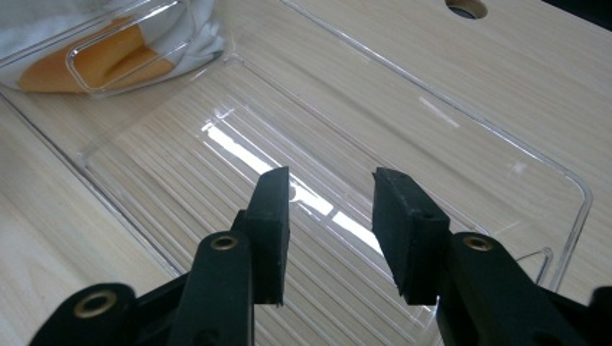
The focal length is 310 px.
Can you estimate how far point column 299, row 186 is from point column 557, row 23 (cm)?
Roughly 36.9cm.
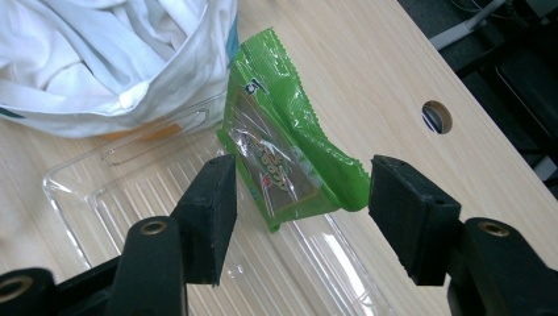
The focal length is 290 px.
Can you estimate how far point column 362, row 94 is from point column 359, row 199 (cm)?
Roughly 24.5cm.
